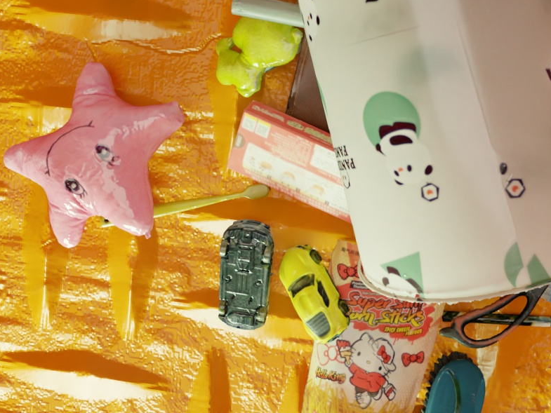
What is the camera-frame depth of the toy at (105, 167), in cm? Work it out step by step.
Edge pixels: (179, 105), (56, 238)
Real span across the line of sight ≈ 18.5 cm
Apparent span = √((179 - 56)² + (238 - 105)²) = 181 px
Focal length ≈ 640 px
Depth = focal length · real span / apparent span = 640 · 18.5 / 181 = 65.4 cm
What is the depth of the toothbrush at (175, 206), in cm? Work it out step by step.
Edge pixels: (101, 221), (270, 188)
Real span across the line of sight ≈ 18.2 cm
Apparent span = √((270 - 101)² + (221 - 188)²) = 172 px
Depth = focal length · real span / apparent span = 640 · 18.2 / 172 = 67.7 cm
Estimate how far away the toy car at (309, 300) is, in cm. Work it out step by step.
Edge pixels: (289, 248), (336, 337)
Real span across the line of sight ≈ 10.1 cm
Apparent span = √((336 - 289)² + (337 - 248)²) = 101 px
Depth = focal length · real span / apparent span = 640 · 10.1 / 101 = 64.0 cm
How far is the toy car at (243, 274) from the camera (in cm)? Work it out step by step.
Edge pixels: (247, 220), (245, 329)
Real span across the line of sight ≈ 11.5 cm
Apparent span = √((247 - 245)² + (329 - 220)²) = 109 px
Depth = focal length · real span / apparent span = 640 · 11.5 / 109 = 67.5 cm
